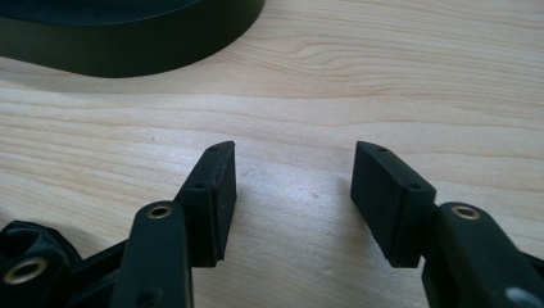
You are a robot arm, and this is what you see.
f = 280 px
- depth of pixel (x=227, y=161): 0.085 m.
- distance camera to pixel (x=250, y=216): 0.108 m.
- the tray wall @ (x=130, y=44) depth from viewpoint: 0.125 m.
